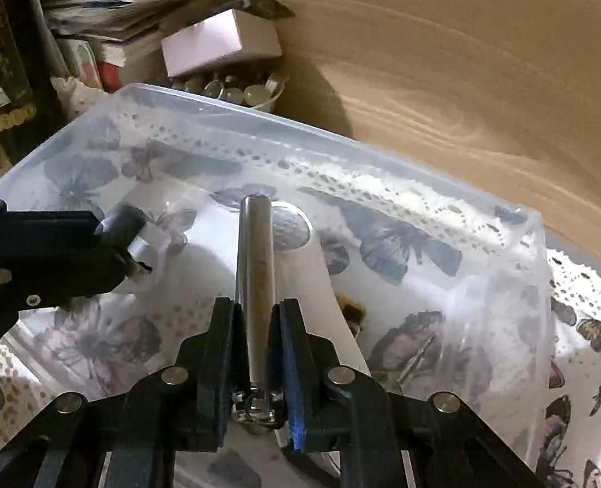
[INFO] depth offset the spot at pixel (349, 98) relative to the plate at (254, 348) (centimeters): Can't see any plate
[INFO] depth order the metal cylinder vs the spot at pixel (319, 35) - farther: spot at pixel (319, 35)
